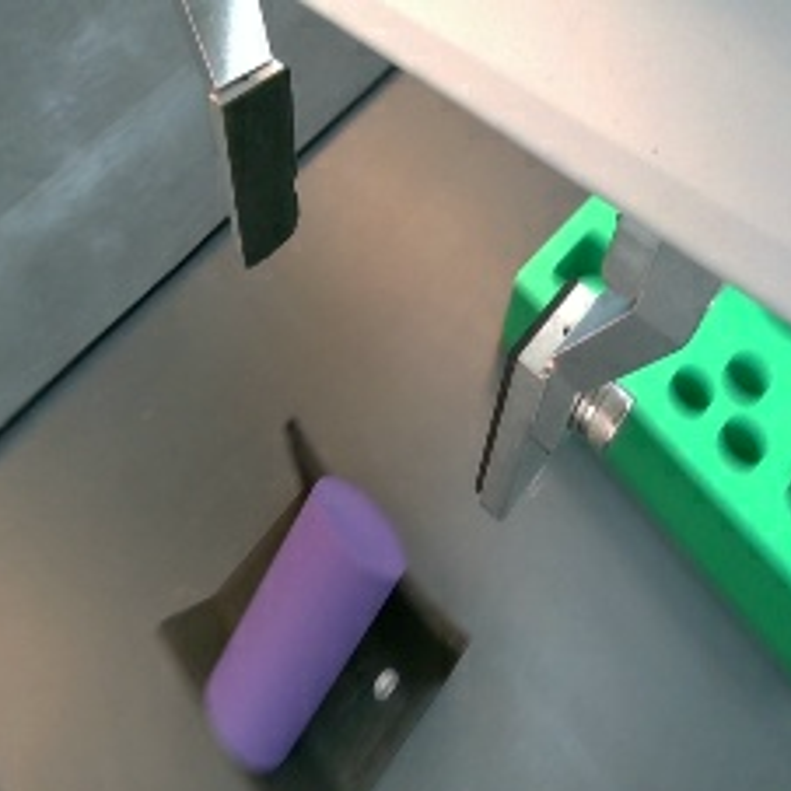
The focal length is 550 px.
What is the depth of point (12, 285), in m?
0.358
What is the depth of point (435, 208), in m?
0.412
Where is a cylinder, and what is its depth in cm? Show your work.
Pixel: (341, 561)
Opposite edges: (254, 601), (349, 654)
Apparent size = √((349 − 254)² + (654 − 601)²) = 109 px
Real size ≈ 4.7 cm
Distance from the camera = focal length × real size / apparent size = 550 × 4.7 / 109 = 23.7 cm
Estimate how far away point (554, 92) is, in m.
0.073
